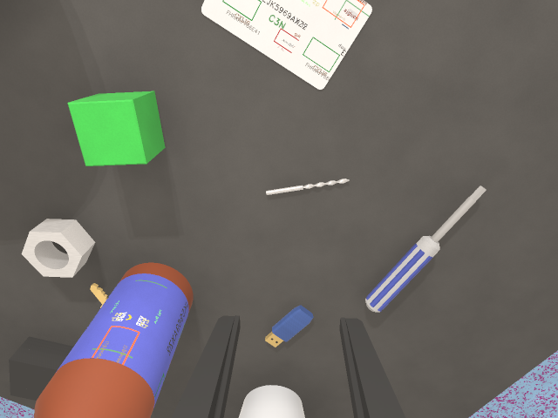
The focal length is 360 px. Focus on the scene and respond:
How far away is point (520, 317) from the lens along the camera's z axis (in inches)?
11.93

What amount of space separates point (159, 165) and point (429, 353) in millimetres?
277

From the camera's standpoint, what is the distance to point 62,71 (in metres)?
0.230

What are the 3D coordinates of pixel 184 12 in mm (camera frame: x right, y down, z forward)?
(-56, -115, 214)

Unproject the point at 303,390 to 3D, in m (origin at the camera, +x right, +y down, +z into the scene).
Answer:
(0.024, 0.173, 0.347)

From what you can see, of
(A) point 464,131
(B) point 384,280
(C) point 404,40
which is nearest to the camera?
(C) point 404,40

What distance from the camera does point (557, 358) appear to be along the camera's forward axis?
4.009ft

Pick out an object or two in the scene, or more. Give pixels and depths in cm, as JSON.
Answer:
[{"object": "block", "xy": [118, 128], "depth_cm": 20.7}, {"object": "screwdriver", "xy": [415, 259], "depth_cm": 26.5}, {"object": "nut", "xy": [52, 256], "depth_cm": 27.9}, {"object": "card", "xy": [295, 30], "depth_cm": 21.6}, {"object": "plug", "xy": [289, 326], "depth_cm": 30.4}, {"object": "bottle", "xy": [122, 349], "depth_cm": 21.2}]

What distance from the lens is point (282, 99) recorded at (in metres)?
0.233

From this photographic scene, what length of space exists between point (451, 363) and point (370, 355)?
0.289 meters

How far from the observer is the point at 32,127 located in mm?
246

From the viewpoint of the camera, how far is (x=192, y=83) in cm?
23.1

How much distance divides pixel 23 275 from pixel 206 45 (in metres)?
0.239

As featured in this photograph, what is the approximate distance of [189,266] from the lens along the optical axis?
0.953 ft

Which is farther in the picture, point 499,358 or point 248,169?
point 499,358

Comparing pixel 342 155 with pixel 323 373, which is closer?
pixel 342 155

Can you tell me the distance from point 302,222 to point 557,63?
0.614 feet

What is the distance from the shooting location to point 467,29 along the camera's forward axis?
0.214 metres
